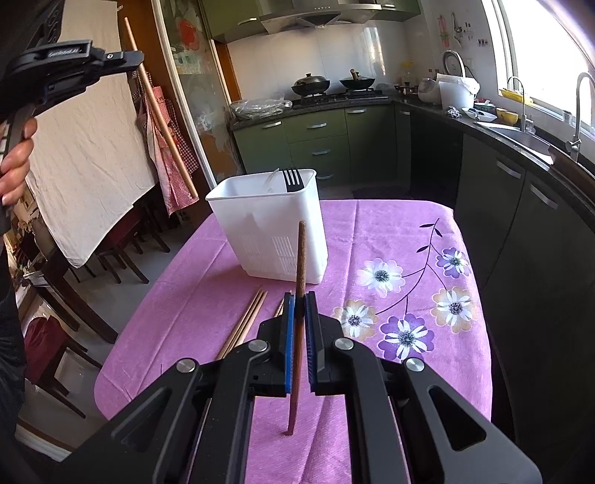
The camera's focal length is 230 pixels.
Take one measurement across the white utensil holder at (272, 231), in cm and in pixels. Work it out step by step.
Actual size ≈ 16.3 cm
Edge pixels: (259, 173), (274, 279)
Apparent size = √((274 − 259)² + (279 − 173)²) = 107 px
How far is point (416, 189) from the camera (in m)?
1.460
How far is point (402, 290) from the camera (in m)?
0.295
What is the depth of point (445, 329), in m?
0.232
